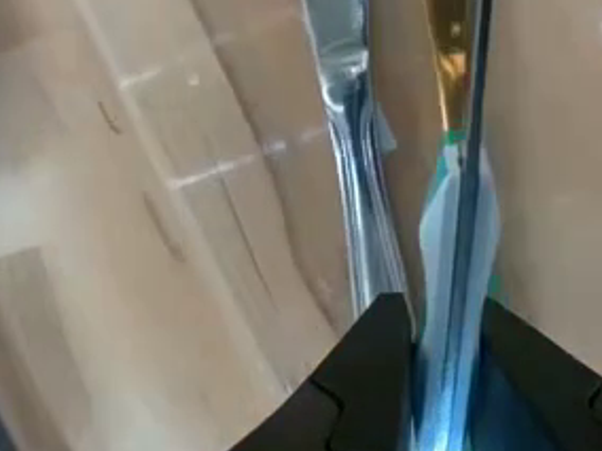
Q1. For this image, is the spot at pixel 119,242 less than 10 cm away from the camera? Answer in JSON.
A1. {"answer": false}

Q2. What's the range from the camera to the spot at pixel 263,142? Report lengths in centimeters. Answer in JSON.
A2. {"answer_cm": 18.3}

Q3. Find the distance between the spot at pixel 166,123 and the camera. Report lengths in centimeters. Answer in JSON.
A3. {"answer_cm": 19.0}

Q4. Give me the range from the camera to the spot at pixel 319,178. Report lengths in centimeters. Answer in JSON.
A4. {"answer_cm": 18.2}

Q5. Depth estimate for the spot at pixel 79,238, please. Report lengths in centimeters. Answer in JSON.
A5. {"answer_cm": 21.1}

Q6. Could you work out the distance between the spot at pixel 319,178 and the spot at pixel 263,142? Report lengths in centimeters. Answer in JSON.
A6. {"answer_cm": 1.7}

